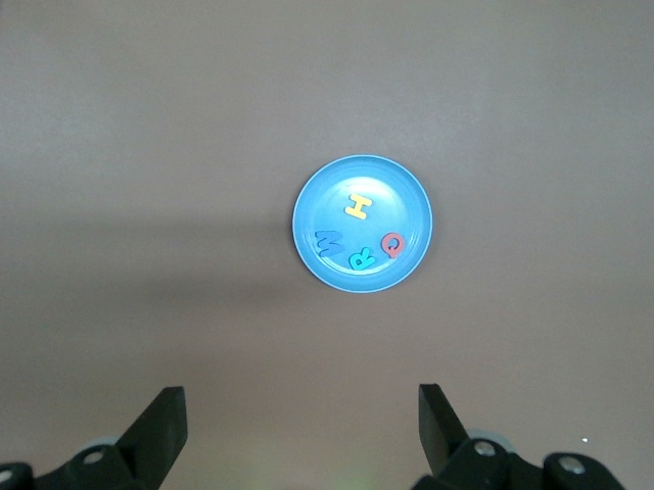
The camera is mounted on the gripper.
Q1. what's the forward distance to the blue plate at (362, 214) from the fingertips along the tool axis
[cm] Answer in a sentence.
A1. The fingertips would come level with the blue plate at (362, 214) after a forward move of 41.9 centimeters.

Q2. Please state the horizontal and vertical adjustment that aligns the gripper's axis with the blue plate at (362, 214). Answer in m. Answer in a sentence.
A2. The gripper should go 0.063 meters to the right and 0.058 meters up.

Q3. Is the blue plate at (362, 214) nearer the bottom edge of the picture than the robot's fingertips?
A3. No.

